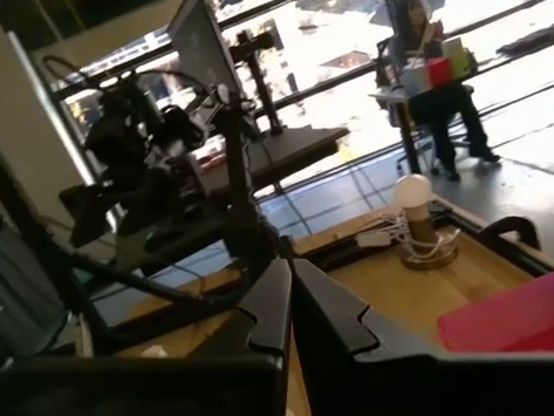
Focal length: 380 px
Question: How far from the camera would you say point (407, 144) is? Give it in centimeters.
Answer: The camera is 266.4 cm from point (407, 144).

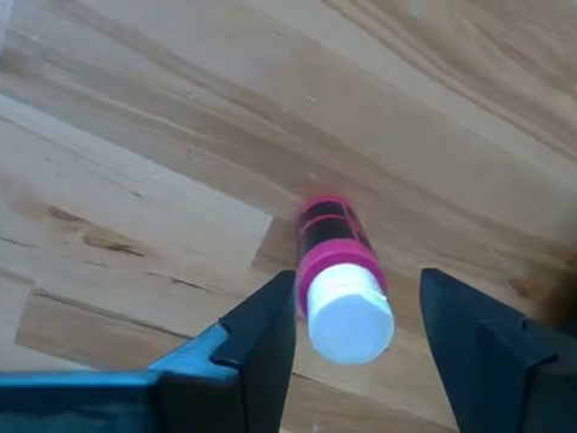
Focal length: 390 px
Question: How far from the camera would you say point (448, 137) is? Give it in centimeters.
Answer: The camera is 20.0 cm from point (448, 137).

